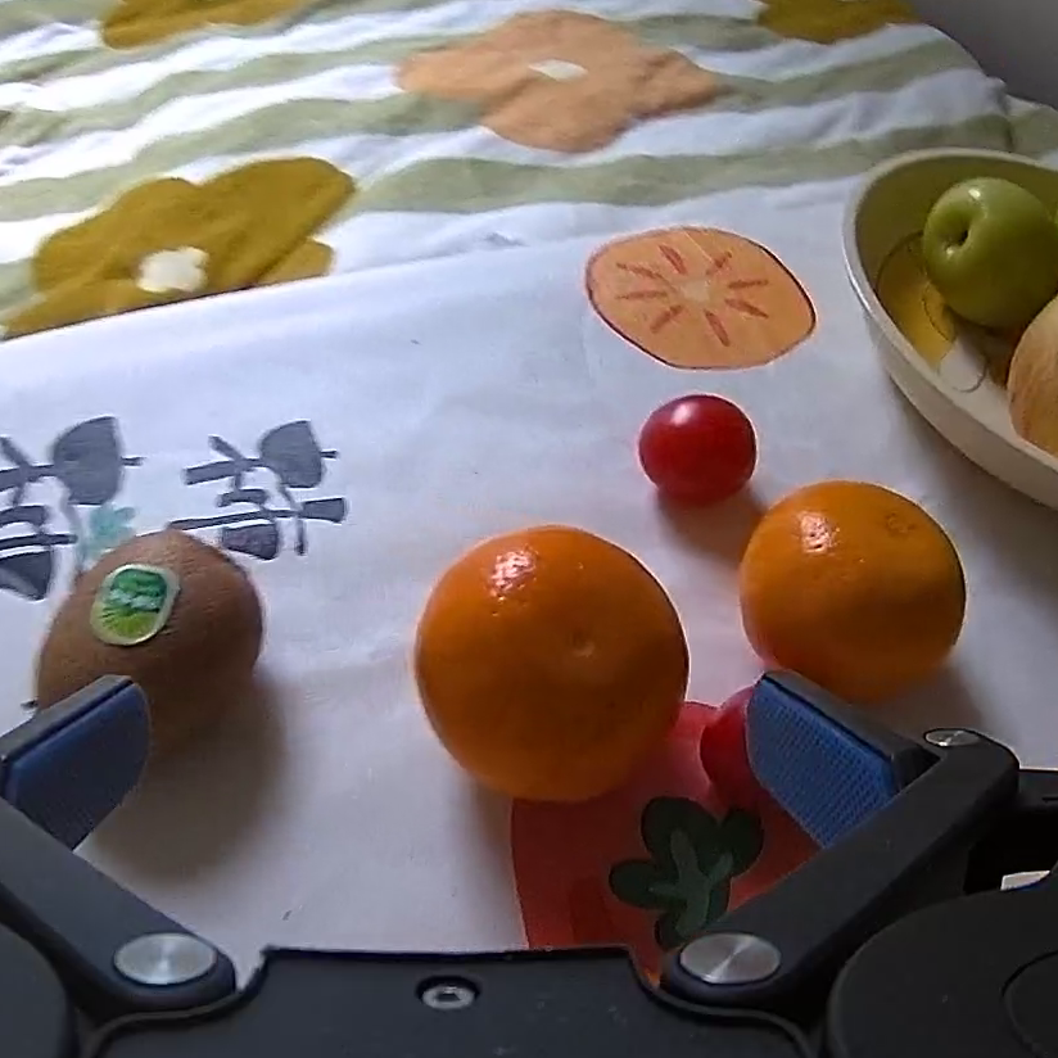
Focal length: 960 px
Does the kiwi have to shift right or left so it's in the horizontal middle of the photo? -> right
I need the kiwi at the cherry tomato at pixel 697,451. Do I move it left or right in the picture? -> right
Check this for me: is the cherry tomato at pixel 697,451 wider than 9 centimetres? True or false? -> false
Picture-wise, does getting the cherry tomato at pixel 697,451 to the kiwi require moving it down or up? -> down
